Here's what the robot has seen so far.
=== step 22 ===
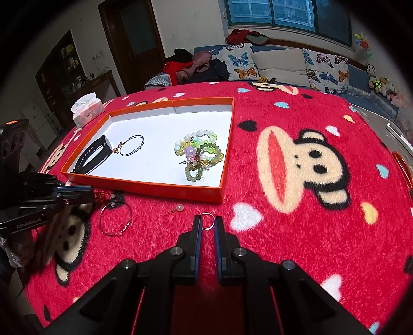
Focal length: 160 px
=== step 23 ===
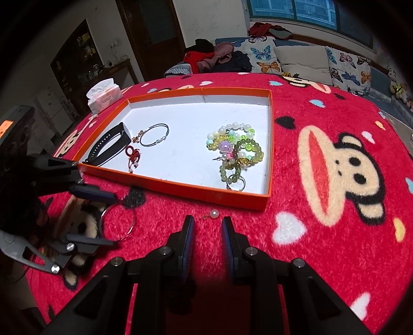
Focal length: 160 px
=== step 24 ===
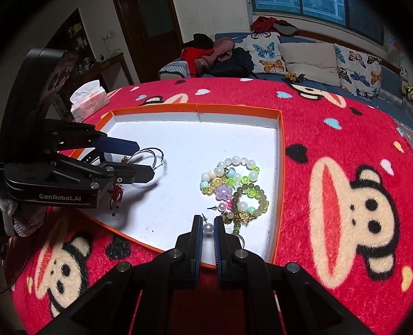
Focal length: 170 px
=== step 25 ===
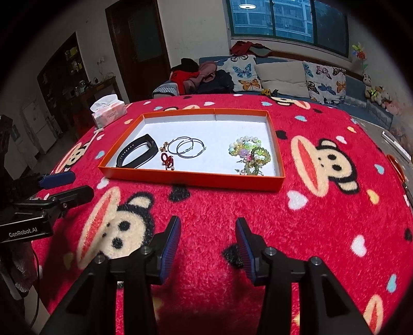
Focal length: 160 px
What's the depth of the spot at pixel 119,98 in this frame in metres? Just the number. 2.134
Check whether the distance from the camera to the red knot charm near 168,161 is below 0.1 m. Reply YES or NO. NO.
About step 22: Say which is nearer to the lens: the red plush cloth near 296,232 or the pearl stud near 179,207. red plush cloth
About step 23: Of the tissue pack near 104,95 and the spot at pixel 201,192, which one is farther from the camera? tissue pack near 104,95
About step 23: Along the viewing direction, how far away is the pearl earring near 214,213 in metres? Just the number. 0.143
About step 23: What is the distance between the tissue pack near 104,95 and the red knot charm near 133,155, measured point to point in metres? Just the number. 0.364
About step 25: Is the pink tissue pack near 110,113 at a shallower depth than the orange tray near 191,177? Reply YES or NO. NO.
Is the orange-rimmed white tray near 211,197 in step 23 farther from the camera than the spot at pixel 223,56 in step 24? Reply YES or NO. NO.
